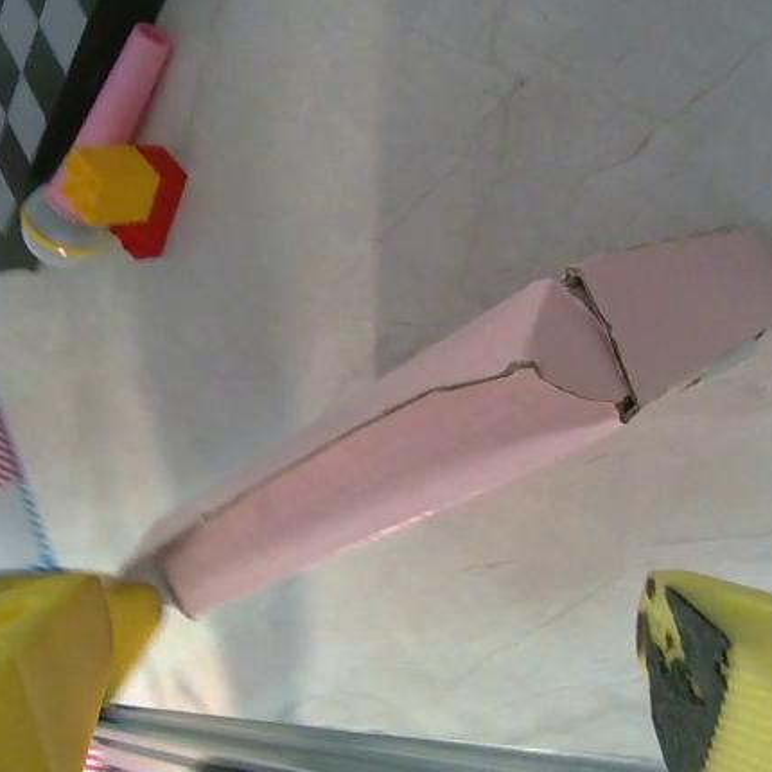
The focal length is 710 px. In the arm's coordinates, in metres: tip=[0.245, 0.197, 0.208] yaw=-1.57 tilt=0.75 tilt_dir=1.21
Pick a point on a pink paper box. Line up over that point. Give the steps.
Pink paper box: at (550, 372)
Where the gripper would land: (749, 351)
Offset right in the picture ~ -0.002 m
Offset up in the picture ~ 0.022 m, ignoring height (the point only appears below the landing spot because of the viewpoint)
Picture right, in the arm's axes = (cos(yaw), sin(yaw)) = (cos(-1.57), sin(-1.57)) = (0.001, -1.000)
Picture up, in the arm's axes = (-sin(yaw), cos(yaw)) = (1.000, 0.001)
Move = offset right * picture right + offset up * picture up = -0.002 * (0.001, -1.000) + 0.022 * (1.000, 0.001) = (0.022, 0.002) m
Goal = tip + move = (0.245, 0.197) + (0.022, 0.002) = (0.267, 0.199) m
Distance to move = sqrt(0.022**2 + 0.002**2) = 0.022 m
Lined up to begin with (within 0.02 m)? 0.022 >= 0.02, so no
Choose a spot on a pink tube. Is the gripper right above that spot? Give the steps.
Pink tube: at (122, 99)
Where the gripper would land: (749, 351)
Offset right in the picture ~ -0.335 m
Offset up in the picture ~ 0.109 m
Picture right, in the arm's axes = (cos(yaw), sin(yaw)) = (cos(-1.57), sin(-1.57)) = (0.001, -1.000)
Picture up, in the arm's axes = (-sin(yaw), cos(yaw)) = (1.000, 0.001)
Move = offset right * picture right + offset up * picture up = -0.335 * (0.001, -1.000) + 0.109 * (1.000, 0.001) = (0.109, 0.335) m
Goal = tip + move = (0.245, 0.197) + (0.109, 0.335) = (0.354, 0.532) m
Distance to move = sqrt(0.109**2 + 0.335**2) = 0.352 m
Lined up (within 0.02 m)? 0.352 >= 0.02, so no
